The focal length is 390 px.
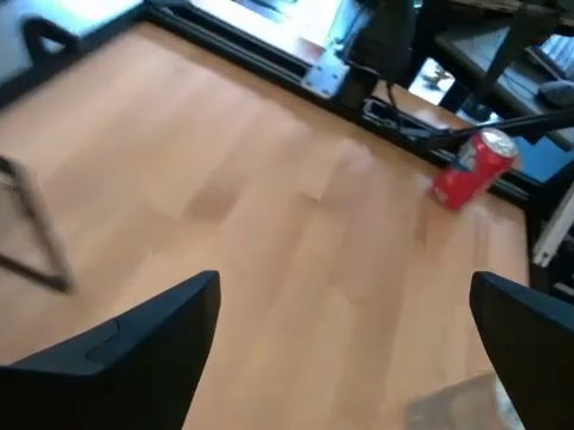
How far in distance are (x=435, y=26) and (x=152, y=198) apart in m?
0.690

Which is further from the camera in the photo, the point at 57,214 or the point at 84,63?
the point at 84,63

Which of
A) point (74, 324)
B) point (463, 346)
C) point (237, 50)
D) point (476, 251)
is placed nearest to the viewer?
point (74, 324)

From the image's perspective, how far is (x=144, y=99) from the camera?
21.45 inches

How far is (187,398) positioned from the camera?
0.087 metres

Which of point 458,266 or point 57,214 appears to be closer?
point 57,214

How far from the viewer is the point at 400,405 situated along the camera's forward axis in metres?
0.392

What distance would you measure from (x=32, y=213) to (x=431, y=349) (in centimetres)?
41.0

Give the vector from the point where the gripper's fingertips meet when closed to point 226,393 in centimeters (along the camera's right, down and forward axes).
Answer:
(-7.2, 14.5, 24.9)

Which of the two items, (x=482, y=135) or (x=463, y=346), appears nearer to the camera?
(x=463, y=346)

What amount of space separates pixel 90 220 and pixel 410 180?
445mm

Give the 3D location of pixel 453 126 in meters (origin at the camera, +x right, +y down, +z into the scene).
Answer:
(0.317, -0.169, 0.716)

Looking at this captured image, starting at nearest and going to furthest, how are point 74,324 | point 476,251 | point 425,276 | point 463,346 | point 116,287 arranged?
point 74,324, point 116,287, point 463,346, point 425,276, point 476,251

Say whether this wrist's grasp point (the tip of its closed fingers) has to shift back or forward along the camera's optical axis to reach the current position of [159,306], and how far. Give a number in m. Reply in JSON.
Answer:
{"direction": "back", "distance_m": 0.027}

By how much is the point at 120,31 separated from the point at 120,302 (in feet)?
1.463

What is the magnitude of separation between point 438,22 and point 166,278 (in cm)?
75.1

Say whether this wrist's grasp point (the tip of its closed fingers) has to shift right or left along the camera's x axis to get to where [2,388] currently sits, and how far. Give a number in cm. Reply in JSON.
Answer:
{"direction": "left", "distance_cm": 4.6}

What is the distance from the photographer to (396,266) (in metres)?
0.495

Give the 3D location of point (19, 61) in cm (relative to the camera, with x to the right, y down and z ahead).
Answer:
(-34.0, -19.6, 51.1)

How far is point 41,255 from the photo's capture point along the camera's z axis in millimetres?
388

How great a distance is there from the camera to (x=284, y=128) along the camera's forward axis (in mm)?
589

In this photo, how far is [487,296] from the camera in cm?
9.4

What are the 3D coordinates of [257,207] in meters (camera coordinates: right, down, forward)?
(-0.036, -0.010, 0.490)

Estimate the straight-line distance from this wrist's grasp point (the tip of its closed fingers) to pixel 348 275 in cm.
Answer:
36.8

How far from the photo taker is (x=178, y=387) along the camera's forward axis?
0.270ft

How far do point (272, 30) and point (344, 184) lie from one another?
36.1 centimetres

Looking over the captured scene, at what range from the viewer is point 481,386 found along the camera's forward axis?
296mm
